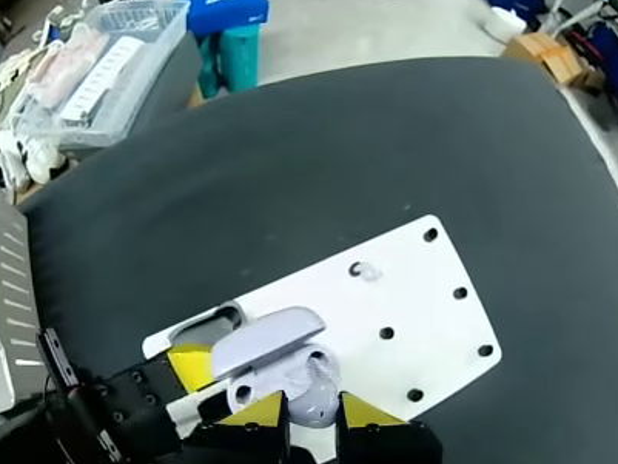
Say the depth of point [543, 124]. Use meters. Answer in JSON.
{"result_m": 0.375}
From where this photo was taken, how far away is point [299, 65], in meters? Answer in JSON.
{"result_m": 1.418}
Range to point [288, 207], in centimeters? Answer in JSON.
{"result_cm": 30.6}
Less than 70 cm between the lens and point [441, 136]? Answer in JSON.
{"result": true}
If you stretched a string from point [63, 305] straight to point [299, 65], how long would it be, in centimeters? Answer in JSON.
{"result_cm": 146.2}
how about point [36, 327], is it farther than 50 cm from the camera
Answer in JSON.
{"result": false}
